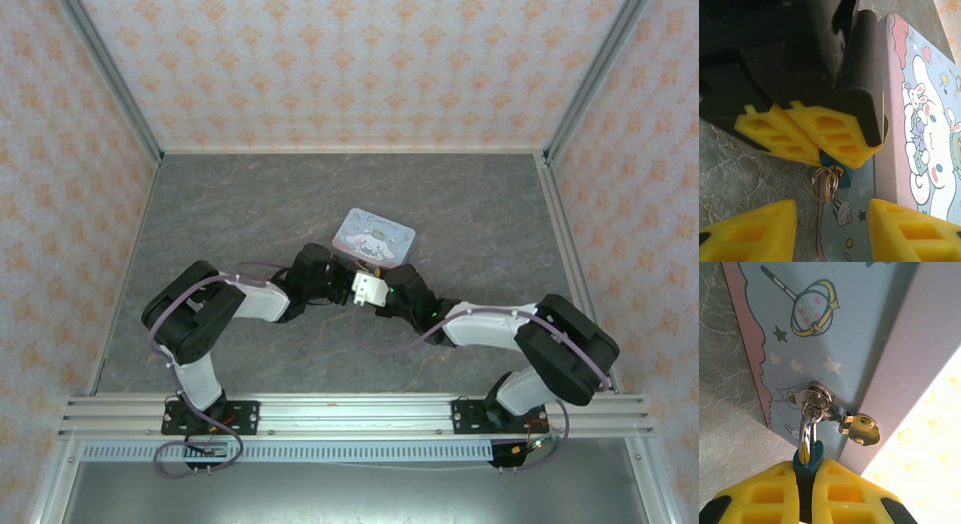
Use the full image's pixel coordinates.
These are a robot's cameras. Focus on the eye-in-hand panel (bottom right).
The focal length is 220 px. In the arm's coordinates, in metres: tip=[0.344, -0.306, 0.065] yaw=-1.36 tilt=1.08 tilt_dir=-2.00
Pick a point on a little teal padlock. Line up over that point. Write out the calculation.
Little teal padlock: pixel (809, 453)
Where the gripper would land: (720, 415)
Offset right in the picture ≈ 0.003 m
Offset up in the picture ≈ 0.019 m (measured parallel to the ground, though from here the point appears below the landing spot)
Picture right, in the arm's axes = (cos(yaw), sin(yaw)) = (cos(-1.36), sin(-1.36)) = (0.209, -0.978)
Picture up, in the arm's axes = (-sin(yaw), cos(yaw)) = (0.978, 0.209)
Move = offset right × picture right + offset up × picture up = 0.003 × (0.209, -0.978) + 0.019 × (0.978, 0.209) = (0.019, 0.001) m
Target = tip + move = (0.344, -0.306) + (0.019, 0.001) = (0.363, -0.305) m
Length of the move = √(0.019² + 0.001²) = 0.019 m
Lined up to begin with (within 0.02 m)? 0.019 < 0.02, so yes
